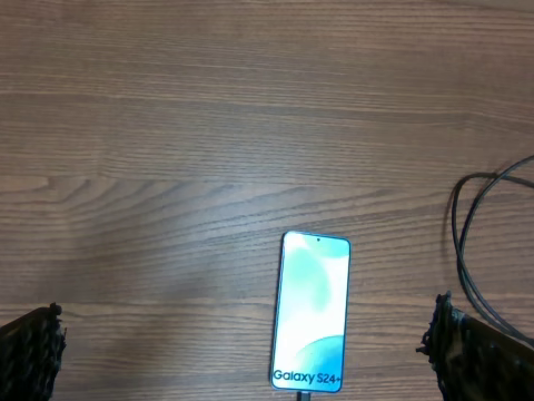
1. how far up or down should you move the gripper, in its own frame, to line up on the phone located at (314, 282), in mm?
down by 171 millimeters
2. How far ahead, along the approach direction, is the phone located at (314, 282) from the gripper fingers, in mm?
approximately 233 millimeters
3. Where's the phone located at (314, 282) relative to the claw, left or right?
right
